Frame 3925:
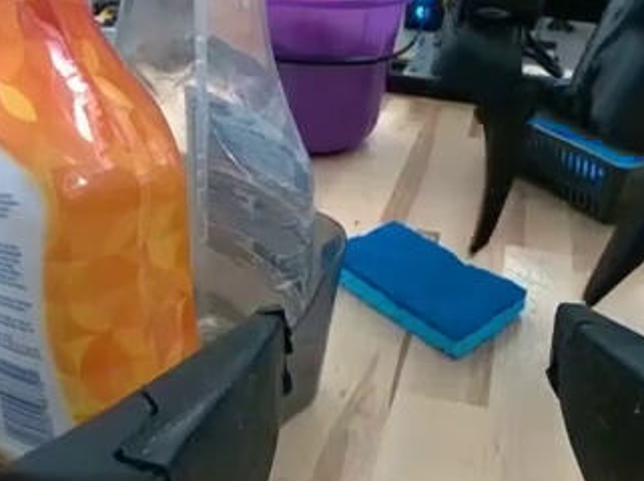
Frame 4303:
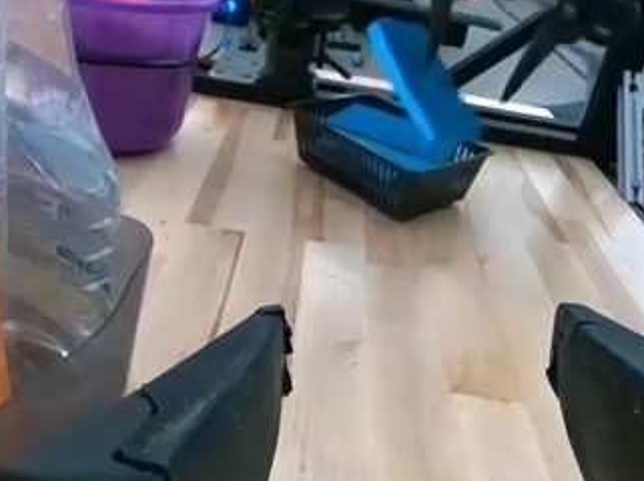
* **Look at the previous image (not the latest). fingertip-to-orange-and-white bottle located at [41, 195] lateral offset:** left by 0.11 m
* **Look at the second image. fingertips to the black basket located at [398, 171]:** 0.40 m
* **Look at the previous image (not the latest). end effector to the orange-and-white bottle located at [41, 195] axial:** 0.08 m
